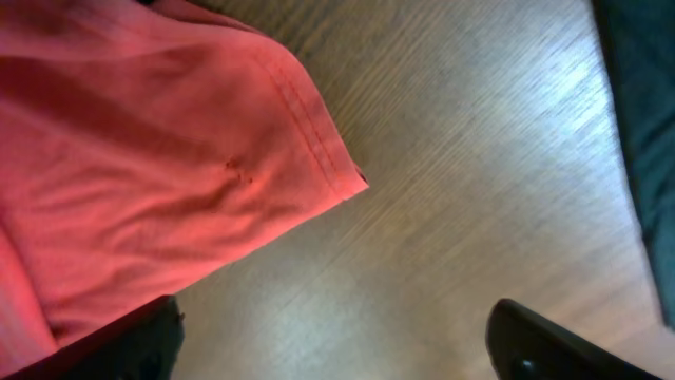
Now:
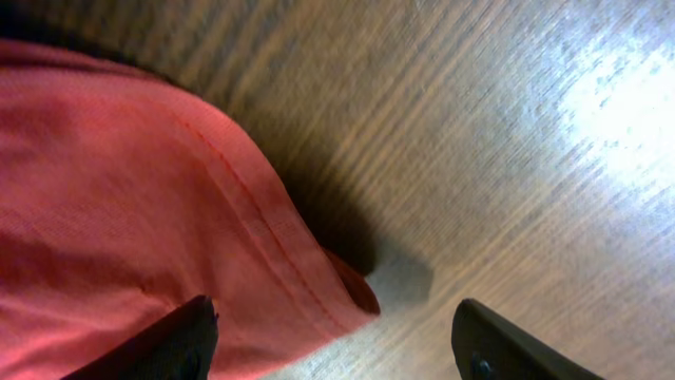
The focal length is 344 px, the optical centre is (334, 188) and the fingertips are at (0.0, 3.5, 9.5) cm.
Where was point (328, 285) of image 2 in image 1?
[344, 159]
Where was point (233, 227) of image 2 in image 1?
[290, 126]
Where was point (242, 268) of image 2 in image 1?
[291, 152]
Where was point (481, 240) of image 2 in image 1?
[429, 148]
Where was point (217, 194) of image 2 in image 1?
[285, 105]
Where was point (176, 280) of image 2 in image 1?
[249, 159]
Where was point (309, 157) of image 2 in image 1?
[336, 90]
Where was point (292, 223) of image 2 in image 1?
[327, 122]
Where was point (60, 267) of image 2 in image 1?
[184, 147]
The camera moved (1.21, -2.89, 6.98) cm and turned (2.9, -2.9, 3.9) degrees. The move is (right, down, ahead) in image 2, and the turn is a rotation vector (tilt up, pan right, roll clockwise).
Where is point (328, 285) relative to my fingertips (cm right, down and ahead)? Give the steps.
In image 1: (344, 159)
Lens distortion: small
Without the rotation = (344, 159) rotated by (-2.9, 2.9, -3.9) degrees = (360, 175)
Parallax in y = 175 − 285 = -110 px
Pixels from centre = 175 − 188 = -13 px
Depth = (focal length × move down − pixels from centre × move ahead) ÷ parallax = (344 × (-2.89) − (-13) × 6.98) ÷ (-110) = (-994.16 − (-90.74)) ÷ (-110) = -903.42 ÷ (-110) = 8.2 cm
Right of the camera = (x − centre x) × depth ÷ focal length = (328 − 334) × 8.2 ÷ 344 = -0.1 cm
Down from the camera = (y − centre y) × depth ÷ focal length = (285 − 188) × 8.2 ÷ 344 = 2.3 cm
From the fingertips = (right, down, depth) − fingertips = (-0.1, 2.3, 8.2) − (0.0, 3.5, 9.5) = (-0.1, -1.2, -1.3) cm
Between the fingers? maybe
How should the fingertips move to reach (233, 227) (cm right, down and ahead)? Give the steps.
In image 1: (290, 126)
Lens distortion: small
Without the rotation = (290, 126) rotated by (-2.9, 2.9, -3.9) degrees = (304, 147)
Parallax in y = 147 − 227 = -80 px
Pixels from centre = 147 − 188 = -41 px
Depth = (focal length × move down − pixels from centre × move ahead) ÷ parallax = (344 × (-2.89) − (-41) × 6.98) ÷ (-80) = (-994.16 − (-286.18)) ÷ (-80) = -707.98 ÷ (-80) = 8.8 cm
Right of the camera = (x − centre x) × depth ÷ focal length = (233 − 334) × 8.8 ÷ 344 = -2.6 cm
Down from the camera = (y − centre y) × depth ÷ focal length = (227 − 188) × 8.8 ÷ 344 = 1.0 cm
From the fingertips = (right, down, depth) − fingertips = (-2.6, 1.0, 8.8) − (0.0, 3.5, 9.5) = (-2.6, -2.5, -0.7) cm
Between the fingers? no
